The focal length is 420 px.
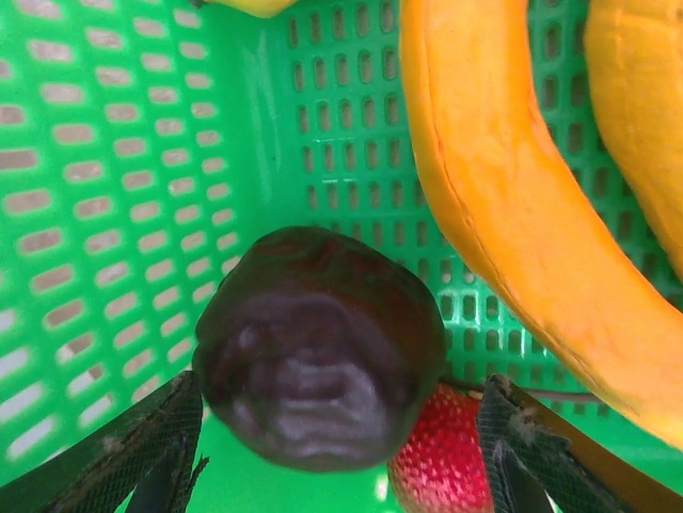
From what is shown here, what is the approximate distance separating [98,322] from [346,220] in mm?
70

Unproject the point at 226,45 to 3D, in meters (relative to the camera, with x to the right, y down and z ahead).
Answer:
(-0.030, -0.055, 0.111)

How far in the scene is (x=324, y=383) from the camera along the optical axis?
0.085 meters

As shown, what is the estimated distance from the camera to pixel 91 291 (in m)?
0.085

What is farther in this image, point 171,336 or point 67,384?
point 171,336

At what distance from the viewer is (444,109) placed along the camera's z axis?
83 mm

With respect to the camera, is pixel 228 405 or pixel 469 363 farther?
pixel 469 363

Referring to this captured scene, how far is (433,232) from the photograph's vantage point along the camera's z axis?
123 mm

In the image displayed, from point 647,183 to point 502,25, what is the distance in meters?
0.044

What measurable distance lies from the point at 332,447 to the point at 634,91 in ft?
0.303

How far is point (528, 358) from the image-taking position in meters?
0.128

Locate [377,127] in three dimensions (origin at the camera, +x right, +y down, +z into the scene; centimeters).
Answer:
(1.1, -3.5, 11.7)

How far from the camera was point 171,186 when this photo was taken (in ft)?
0.333

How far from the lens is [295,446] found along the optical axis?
0.291ft

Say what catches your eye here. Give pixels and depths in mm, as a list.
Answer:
- strawberry (442, 465): 116 mm
- dark maroon fruit (320, 364): 85 mm

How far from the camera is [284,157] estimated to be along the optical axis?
0.411 feet

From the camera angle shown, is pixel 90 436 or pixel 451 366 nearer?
pixel 90 436
